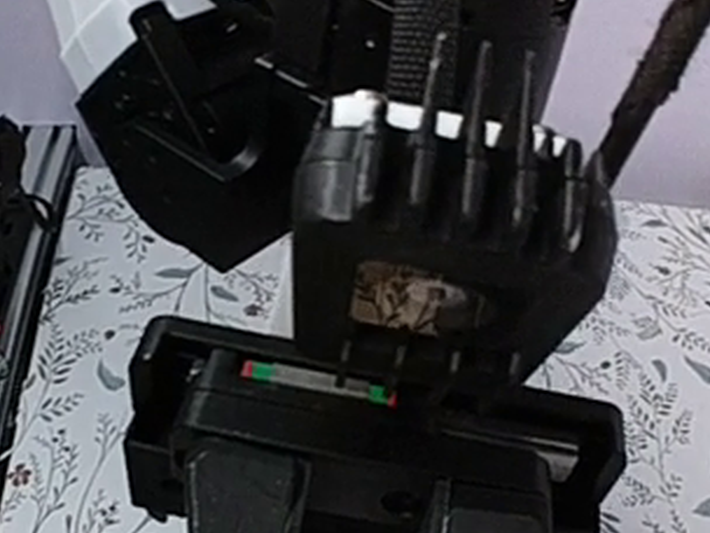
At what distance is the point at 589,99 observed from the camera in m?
0.75

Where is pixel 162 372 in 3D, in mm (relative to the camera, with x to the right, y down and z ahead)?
(-38, 21, 153)

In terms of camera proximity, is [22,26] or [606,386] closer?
[606,386]

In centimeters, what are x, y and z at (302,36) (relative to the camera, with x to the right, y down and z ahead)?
(-1.3, -6.0, 20.3)

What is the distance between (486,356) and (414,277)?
0.02 metres

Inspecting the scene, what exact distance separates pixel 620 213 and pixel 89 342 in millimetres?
494

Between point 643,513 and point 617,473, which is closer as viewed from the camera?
point 617,473

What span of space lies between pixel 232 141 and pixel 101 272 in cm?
36.2

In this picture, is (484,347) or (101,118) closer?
(484,347)

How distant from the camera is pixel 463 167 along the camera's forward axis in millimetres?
78

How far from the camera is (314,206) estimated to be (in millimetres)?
80

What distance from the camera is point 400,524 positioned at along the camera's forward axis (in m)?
0.15

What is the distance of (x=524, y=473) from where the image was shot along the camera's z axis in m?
0.14

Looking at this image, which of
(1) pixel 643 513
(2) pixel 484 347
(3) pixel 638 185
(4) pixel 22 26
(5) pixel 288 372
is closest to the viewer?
(2) pixel 484 347

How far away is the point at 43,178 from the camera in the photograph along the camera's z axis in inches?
25.17

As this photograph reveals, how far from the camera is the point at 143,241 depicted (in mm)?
596

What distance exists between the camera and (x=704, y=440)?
528 mm

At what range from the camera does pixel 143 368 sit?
0.15m

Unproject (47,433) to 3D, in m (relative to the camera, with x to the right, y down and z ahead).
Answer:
(-0.185, 0.100, 0.449)

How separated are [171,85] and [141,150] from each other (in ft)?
0.08

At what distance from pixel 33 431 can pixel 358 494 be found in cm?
37.0

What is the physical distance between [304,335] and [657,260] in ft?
2.10

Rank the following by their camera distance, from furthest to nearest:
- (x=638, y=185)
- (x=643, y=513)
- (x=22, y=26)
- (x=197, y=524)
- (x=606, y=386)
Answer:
(x=638, y=185) → (x=22, y=26) → (x=606, y=386) → (x=643, y=513) → (x=197, y=524)
